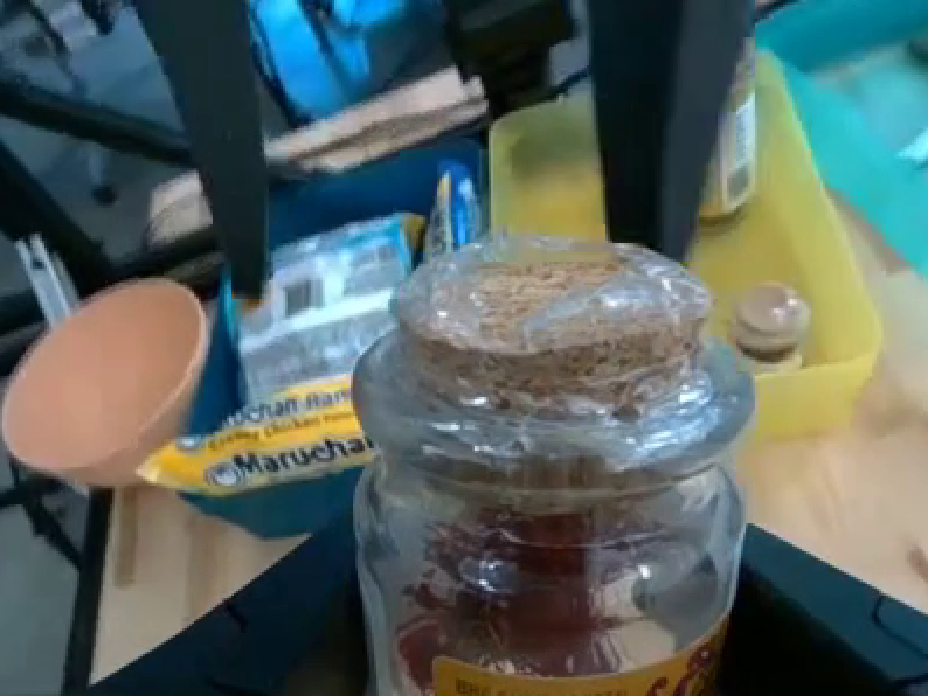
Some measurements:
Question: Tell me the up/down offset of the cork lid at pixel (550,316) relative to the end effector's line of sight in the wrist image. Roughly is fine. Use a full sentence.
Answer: To bring the jaws onto the cork lid at pixel (550,316) vertically in the wrist view, the gripper should travel 4 cm up.

